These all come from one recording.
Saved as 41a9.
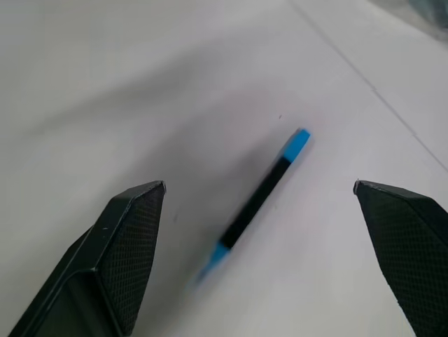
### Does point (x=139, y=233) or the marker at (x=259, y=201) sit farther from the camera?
The marker at (x=259, y=201)

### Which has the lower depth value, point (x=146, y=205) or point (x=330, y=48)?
Point (x=146, y=205)

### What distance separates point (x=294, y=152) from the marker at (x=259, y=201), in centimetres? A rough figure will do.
6 cm

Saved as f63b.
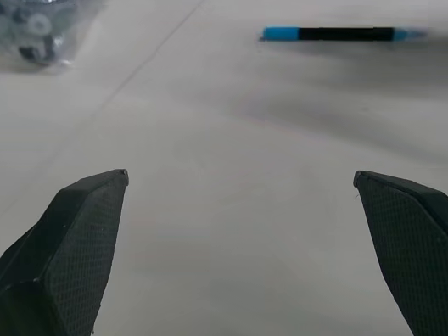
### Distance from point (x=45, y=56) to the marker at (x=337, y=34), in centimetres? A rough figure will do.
29 cm

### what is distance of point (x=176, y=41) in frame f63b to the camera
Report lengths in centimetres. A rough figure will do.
35 cm

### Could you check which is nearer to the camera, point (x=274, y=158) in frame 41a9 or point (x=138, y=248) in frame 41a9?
Point (x=138, y=248) in frame 41a9

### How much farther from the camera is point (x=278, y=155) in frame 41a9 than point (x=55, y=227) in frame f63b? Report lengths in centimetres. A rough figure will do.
16 cm

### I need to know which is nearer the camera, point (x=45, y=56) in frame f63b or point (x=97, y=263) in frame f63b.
Point (x=97, y=263) in frame f63b

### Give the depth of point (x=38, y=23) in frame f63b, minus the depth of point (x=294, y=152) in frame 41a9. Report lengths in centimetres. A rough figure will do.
10 cm

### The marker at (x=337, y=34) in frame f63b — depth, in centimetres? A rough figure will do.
31 cm

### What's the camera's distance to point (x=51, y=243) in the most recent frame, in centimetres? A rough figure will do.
6 cm

